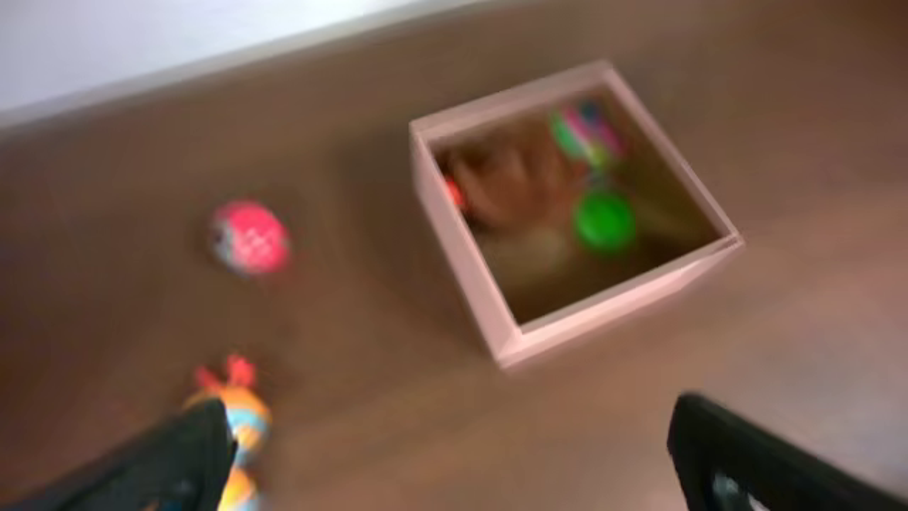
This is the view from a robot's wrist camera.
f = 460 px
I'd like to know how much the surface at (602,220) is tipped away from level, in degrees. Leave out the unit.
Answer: 15
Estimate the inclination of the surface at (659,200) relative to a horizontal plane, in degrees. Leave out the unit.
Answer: 89
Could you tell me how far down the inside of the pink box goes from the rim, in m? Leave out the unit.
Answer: 0.098
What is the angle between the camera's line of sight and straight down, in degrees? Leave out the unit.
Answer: 24
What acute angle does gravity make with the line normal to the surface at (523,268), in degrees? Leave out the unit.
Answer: 1
